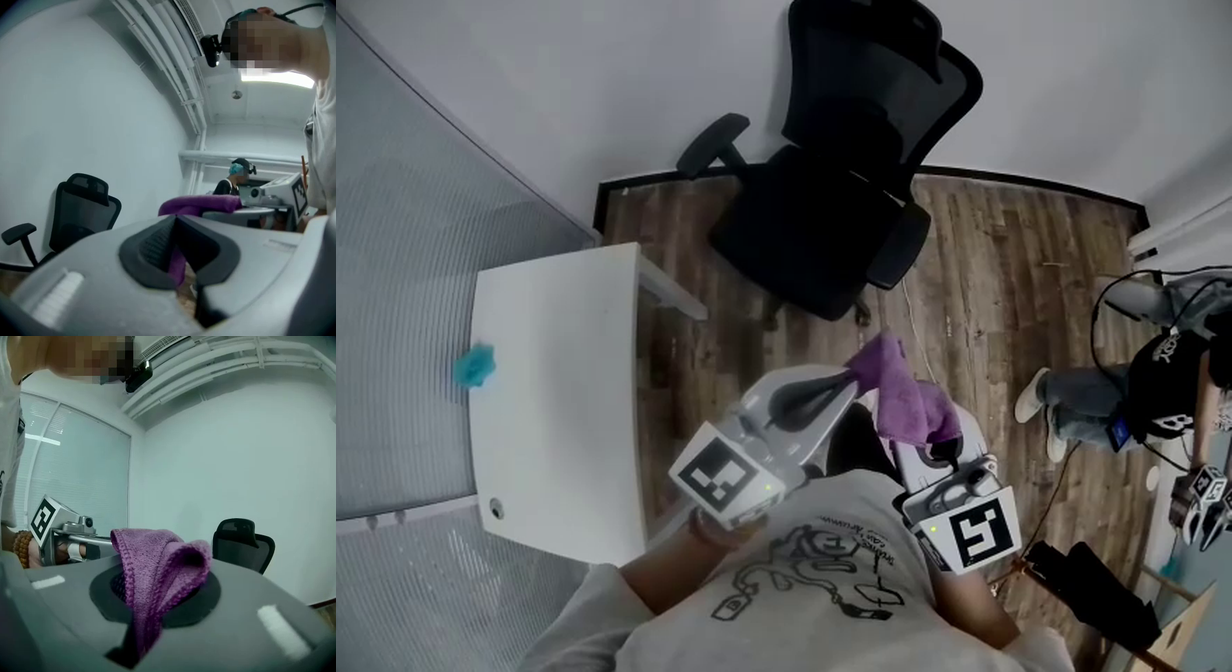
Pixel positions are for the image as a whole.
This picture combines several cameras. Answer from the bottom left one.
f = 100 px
1. Say the depth of point column 218, row 479.
Around 46.4 inches.
2. Is distance camera to point column 102, row 414 smaller than 30 inches?
No.
3. Checking: how far is point column 250, row 448 from my camera right now?
Around 37.8 inches.
